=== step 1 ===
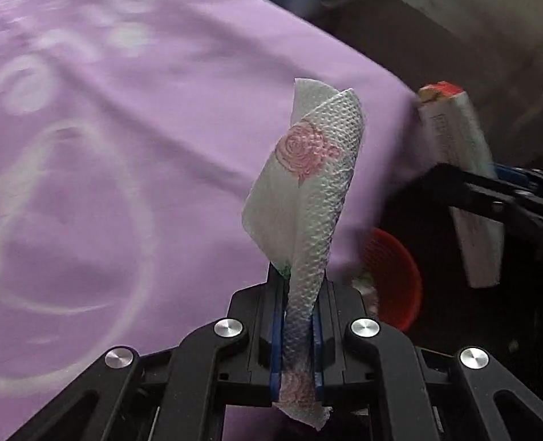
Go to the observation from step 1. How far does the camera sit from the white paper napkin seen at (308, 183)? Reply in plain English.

Roughly 97 mm from the viewpoint.

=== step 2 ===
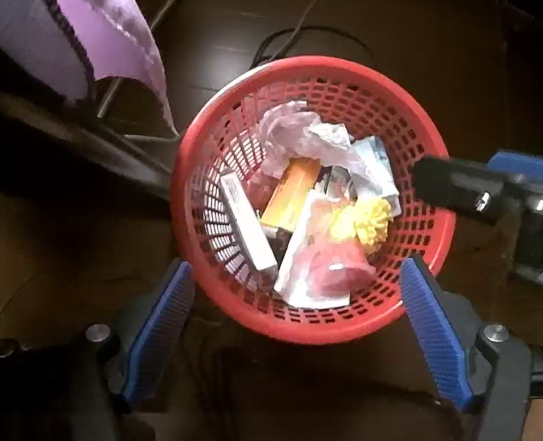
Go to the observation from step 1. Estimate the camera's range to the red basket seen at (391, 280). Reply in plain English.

Around 643 mm.

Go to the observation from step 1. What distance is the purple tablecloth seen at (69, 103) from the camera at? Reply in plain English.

The camera is 193 mm from the purple tablecloth seen at (69, 103).

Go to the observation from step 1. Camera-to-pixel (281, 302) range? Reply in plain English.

Around 96 mm.

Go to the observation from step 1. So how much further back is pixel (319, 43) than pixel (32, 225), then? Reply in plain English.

by 104 mm

